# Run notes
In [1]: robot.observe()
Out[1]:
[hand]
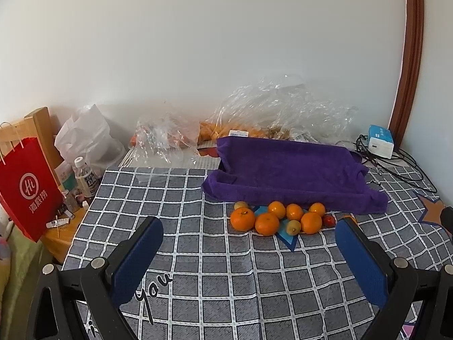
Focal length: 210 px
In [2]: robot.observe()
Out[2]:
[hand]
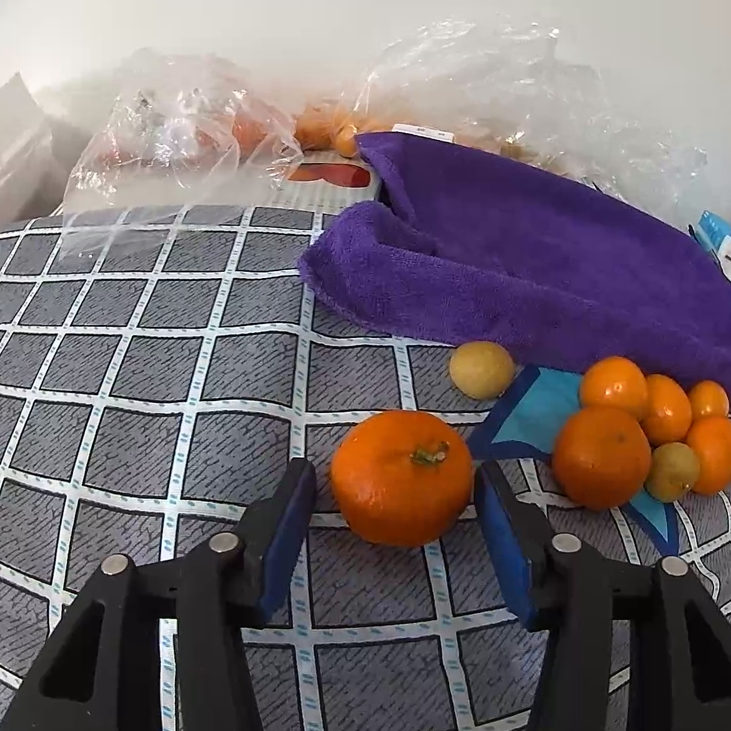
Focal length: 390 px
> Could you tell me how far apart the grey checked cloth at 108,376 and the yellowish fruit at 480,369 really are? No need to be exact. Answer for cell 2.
15 cm.
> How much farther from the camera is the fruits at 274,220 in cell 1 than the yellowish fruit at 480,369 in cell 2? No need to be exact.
19 cm.
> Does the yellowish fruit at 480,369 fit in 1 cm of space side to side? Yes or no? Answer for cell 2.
No.
